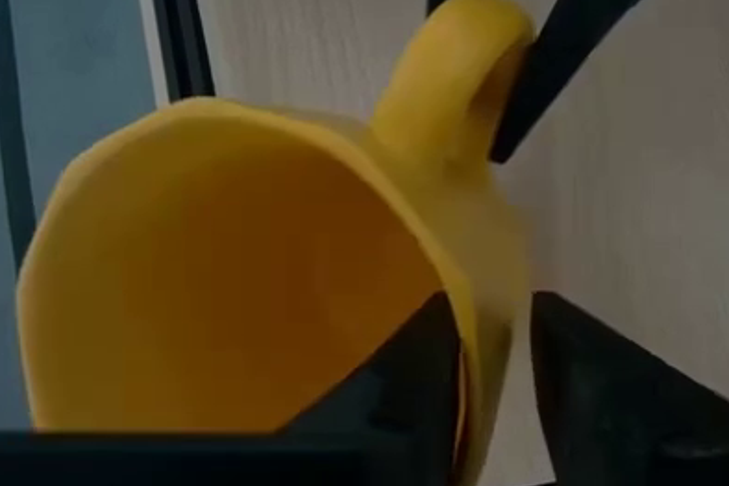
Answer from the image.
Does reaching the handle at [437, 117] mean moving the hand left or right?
Left.

